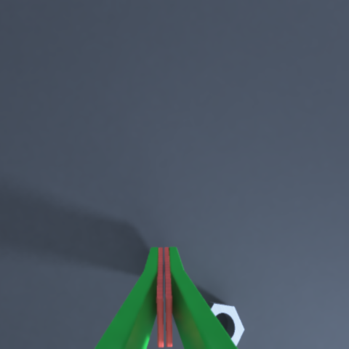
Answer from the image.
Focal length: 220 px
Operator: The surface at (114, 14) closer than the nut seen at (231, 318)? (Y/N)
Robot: N
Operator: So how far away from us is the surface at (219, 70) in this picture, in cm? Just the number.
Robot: 20.9
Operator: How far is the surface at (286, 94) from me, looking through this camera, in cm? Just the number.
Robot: 21.0
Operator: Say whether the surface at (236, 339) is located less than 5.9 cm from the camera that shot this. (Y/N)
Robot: N
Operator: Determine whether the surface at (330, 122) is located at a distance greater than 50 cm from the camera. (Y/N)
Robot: N
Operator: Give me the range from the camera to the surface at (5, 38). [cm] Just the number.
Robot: 18.3
